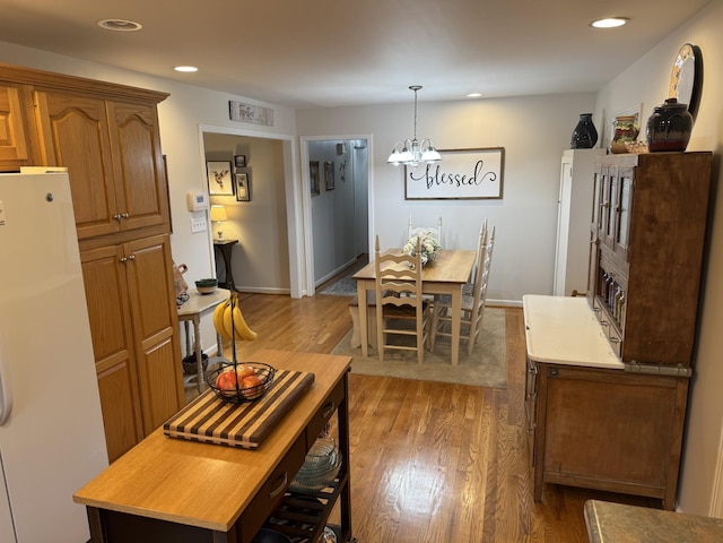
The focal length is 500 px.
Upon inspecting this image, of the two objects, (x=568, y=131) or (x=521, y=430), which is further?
(x=568, y=131)

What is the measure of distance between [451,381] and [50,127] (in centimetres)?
312

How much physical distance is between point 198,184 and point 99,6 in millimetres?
2304

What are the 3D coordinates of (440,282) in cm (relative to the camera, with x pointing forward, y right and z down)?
(409, 65, 9)

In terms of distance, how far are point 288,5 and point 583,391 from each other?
2.20m

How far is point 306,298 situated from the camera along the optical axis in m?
6.58

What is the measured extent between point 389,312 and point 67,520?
2733 mm

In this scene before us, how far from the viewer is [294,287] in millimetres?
6559

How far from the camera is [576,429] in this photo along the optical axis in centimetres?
240

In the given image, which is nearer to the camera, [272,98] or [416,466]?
[416,466]

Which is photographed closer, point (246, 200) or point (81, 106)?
point (81, 106)

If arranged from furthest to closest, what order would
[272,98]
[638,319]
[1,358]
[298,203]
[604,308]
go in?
1. [298,203]
2. [272,98]
3. [604,308]
4. [638,319]
5. [1,358]

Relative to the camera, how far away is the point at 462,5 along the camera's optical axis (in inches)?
86.3

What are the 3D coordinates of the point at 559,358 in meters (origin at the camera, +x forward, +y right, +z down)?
(2.33, 0.93, 0.41)

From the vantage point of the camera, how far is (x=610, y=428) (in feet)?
7.72

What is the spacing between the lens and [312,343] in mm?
4863

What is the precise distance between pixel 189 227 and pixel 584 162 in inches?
135

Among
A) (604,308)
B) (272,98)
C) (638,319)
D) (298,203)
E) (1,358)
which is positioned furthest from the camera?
(298,203)

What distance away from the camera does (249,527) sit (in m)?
1.27

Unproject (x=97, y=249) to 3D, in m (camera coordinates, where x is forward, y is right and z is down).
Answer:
(2.43, -1.29, -0.11)

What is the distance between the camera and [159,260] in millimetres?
2883

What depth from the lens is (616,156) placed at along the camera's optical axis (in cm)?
243

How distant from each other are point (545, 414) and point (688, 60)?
72.5 inches
